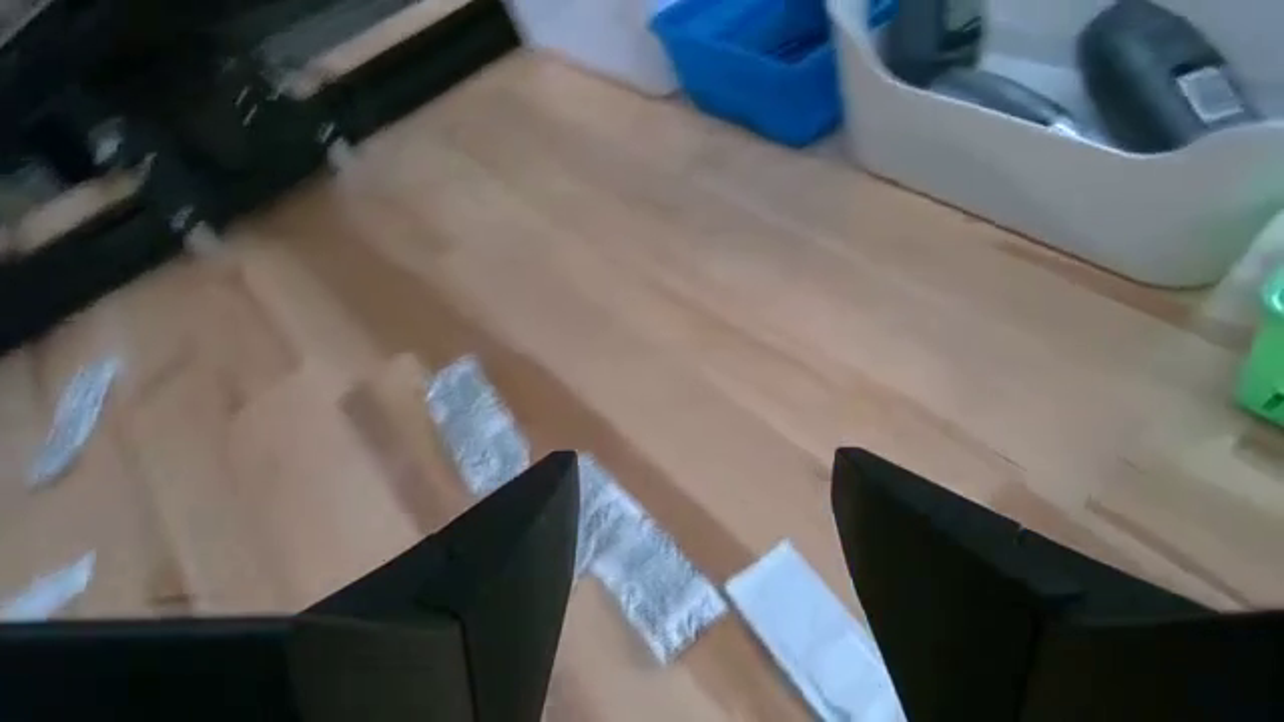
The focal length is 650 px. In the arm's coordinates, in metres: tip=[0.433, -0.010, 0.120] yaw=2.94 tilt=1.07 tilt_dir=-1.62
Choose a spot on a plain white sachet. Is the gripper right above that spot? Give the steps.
Plain white sachet: at (823, 648)
Spot straight below the gripper: (795, 666)
Error right in the image ≈ 0.009 m
Error up in the image ≈ 0.005 m
Image right, in the arm's axes = (cos(yaw), sin(yaw)) = (cos(2.94), sin(2.94)) = (-0.980, 0.200)
Image up, in the arm's axes = (-sin(yaw), cos(yaw)) = (-0.200, -0.980)
Move = error right × image right + error up × image up = 0.009 × (-0.980, 0.200) + 0.005 × (-0.200, -0.980) = (-0.010, -0.003) m
New position = tip + move = (0.433, -0.010) + (-0.010, -0.003) = (0.423, -0.013) m
Length of the move = √((-0.010)² + (-0.003)²) = 0.010 m
Lined up (within 0.02 m)? 0.010 < 0.02, so yes
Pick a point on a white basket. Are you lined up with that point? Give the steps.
White basket: at (1160, 213)
Spot straight below the gripper: (795, 666)
Error right in the image ≈ 0.155 m
Error up in the image ≈ 0.139 m
Image right, in the arm's axes = (cos(yaw), sin(yaw)) = (cos(2.94), sin(2.94)) = (-0.980, 0.200)
Image up, in the arm's axes = (-sin(yaw), cos(yaw)) = (-0.200, -0.980)
Move = error right × image right + error up × image up = 0.155 × (-0.980, 0.200) + 0.139 × (-0.200, -0.980) = (-0.180, -0.105) m
New position = tip + move = (0.433, -0.010) + (-0.180, -0.105) = (0.253, -0.115) m
Length of the move = √((-0.180)² + (-0.105)²) = 0.208 m
Lined up (within 0.02 m)? 0.208 ≥ 0.02, so no
